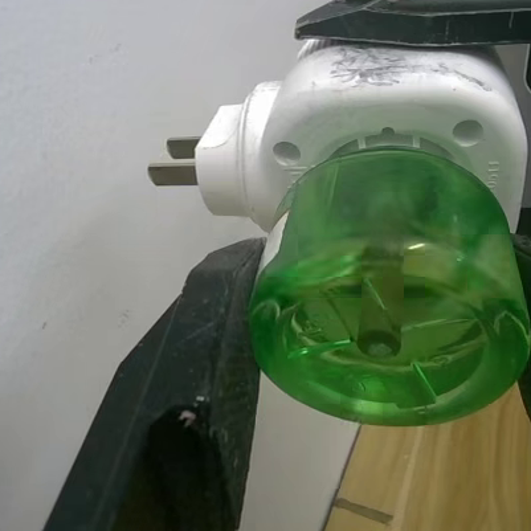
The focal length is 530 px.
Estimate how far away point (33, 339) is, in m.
0.20
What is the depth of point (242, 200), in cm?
10.5
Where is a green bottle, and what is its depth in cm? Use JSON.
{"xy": [388, 318], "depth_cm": 7.2}
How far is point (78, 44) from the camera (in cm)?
21.9
